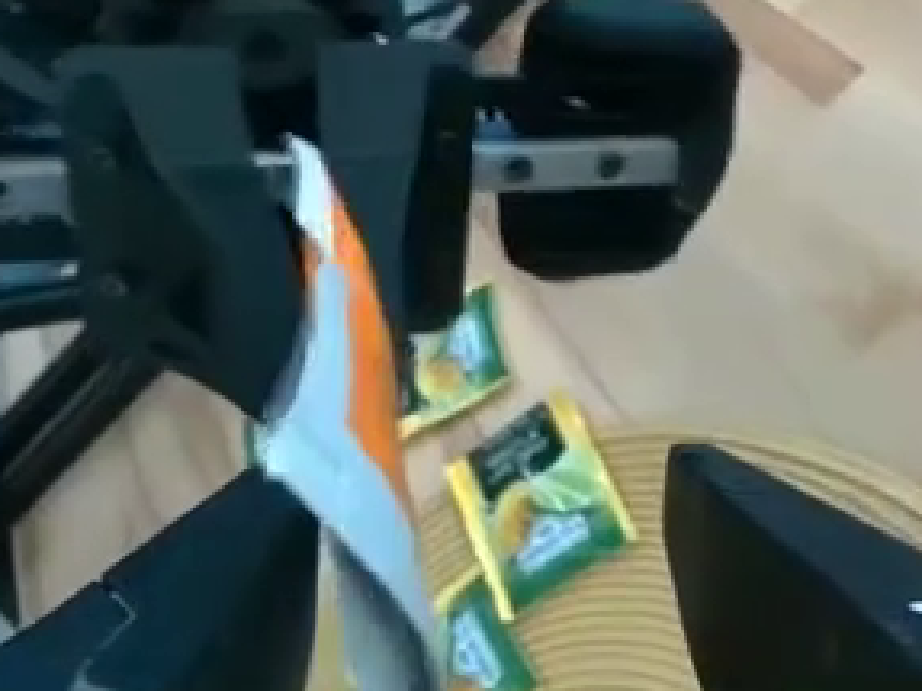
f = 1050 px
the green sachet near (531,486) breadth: 6.4 cm
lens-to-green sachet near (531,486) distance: 42.6 cm
